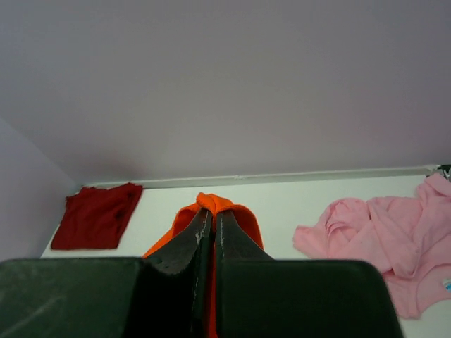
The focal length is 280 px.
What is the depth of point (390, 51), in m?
0.486
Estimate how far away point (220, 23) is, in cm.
49.0
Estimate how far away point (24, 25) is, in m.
0.543
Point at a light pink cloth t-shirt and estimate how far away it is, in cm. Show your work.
Location: (398, 234)
Opposite edges: (368, 200), (399, 315)
Apparent size = sqrt((399 - 368)^2 + (315 - 200)^2) = 119 px
Physical size: about 24.4 cm
Distance = focal length * physical size / apparent size = 280 * 24.4 / 119 = 57.4 cm
